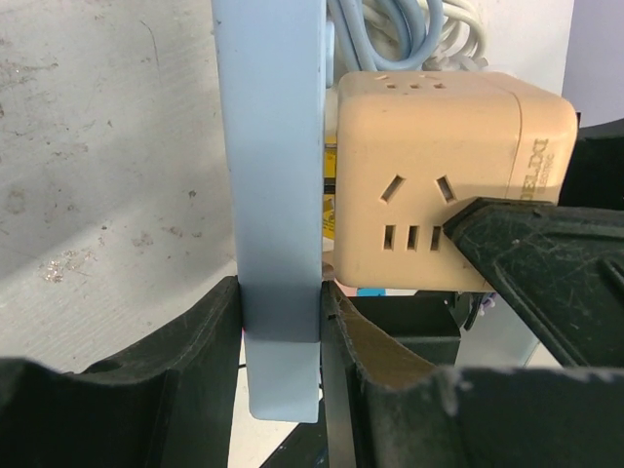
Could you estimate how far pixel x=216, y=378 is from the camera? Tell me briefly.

Maybe 9.8 centimetres.

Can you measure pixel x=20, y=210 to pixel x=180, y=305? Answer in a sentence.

They're about 9.2 centimetres apart.

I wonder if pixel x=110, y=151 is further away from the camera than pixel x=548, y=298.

Yes.

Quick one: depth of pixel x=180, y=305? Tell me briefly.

Close to 22.3 centimetres.

